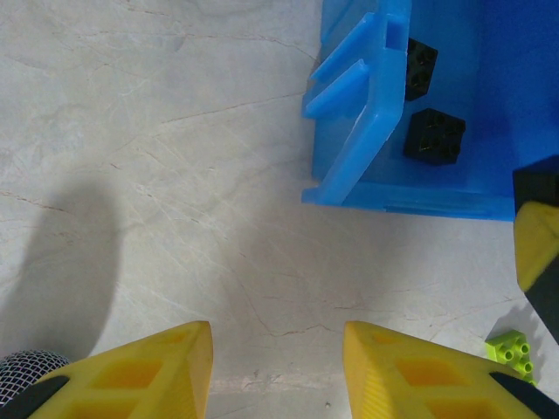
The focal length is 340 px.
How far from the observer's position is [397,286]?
258 mm

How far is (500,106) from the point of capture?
239 millimetres

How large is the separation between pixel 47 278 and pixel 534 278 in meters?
0.26

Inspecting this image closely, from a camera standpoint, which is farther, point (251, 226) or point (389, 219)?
point (389, 219)

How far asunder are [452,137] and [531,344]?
0.642 feet

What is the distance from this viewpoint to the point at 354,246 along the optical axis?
24.9 cm

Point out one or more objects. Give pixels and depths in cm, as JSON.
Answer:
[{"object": "bin", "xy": [359, 148], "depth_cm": 14.4}]

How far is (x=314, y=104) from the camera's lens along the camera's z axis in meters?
0.19

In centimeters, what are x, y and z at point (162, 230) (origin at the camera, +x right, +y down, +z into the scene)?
(-7.2, 1.3, 22.0)

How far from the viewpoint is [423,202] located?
0.653 feet

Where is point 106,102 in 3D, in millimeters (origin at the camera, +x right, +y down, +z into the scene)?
(-104, -67, 210)

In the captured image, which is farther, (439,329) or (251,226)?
(439,329)

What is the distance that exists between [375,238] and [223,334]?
12.8cm

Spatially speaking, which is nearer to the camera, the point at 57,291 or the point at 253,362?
the point at 57,291

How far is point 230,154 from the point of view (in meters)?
0.23

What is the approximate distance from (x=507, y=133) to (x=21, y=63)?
311mm

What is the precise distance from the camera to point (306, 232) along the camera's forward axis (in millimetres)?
241

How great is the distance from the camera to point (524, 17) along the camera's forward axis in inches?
8.90
